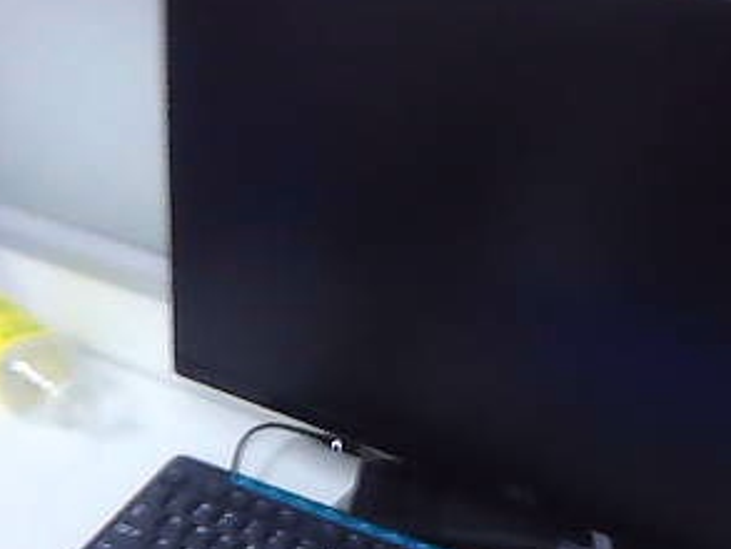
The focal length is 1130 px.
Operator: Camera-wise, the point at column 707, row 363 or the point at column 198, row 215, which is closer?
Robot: The point at column 707, row 363
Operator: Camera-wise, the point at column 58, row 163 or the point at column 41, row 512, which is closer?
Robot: The point at column 41, row 512
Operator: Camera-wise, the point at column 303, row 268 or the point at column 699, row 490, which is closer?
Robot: The point at column 699, row 490
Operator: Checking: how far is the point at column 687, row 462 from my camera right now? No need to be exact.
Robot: Around 614 mm
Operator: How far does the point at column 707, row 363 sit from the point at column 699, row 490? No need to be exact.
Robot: Around 80 mm
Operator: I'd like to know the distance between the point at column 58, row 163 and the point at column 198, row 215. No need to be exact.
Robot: Around 253 mm
